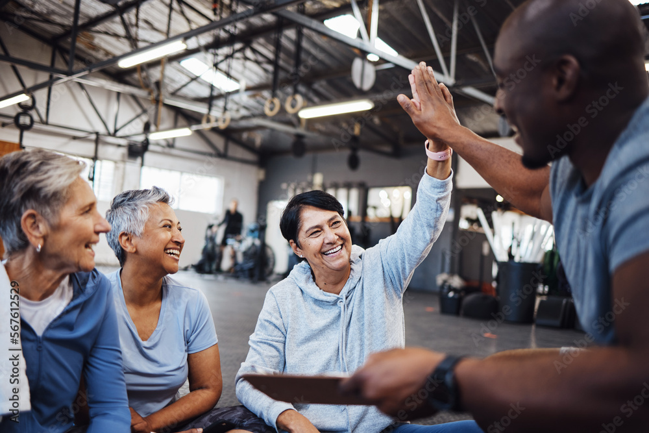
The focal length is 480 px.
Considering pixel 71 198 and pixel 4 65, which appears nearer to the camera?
pixel 71 198

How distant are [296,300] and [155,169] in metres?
12.9

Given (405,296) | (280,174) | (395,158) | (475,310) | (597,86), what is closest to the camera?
(597,86)

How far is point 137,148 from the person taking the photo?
12.8 meters

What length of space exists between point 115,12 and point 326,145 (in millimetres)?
6222

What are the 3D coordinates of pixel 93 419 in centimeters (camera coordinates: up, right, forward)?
(-50, -57, 118)

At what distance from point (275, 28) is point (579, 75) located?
9.00 metres

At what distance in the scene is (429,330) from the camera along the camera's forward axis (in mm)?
5312

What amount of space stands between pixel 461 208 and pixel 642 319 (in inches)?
416

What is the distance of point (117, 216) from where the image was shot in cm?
166

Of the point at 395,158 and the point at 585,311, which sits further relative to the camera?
the point at 395,158

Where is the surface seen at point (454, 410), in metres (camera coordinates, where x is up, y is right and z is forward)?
(-0.25, 0.17, 0.61)

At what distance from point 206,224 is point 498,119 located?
7.61 metres

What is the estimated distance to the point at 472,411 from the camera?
1.98 ft

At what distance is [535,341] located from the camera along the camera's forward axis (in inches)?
199

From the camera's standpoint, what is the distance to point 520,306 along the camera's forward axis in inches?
254

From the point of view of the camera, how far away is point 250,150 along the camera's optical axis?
15.2 meters

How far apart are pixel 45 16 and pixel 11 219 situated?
466 inches

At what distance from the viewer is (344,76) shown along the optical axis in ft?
31.7

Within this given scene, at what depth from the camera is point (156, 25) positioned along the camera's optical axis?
985cm

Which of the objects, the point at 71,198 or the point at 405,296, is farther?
the point at 405,296

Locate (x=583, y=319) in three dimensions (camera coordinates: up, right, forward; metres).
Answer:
(-0.15, 0.37, 0.69)

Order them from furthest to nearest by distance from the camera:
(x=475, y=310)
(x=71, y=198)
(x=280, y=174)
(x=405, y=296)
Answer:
(x=280, y=174) → (x=405, y=296) → (x=475, y=310) → (x=71, y=198)
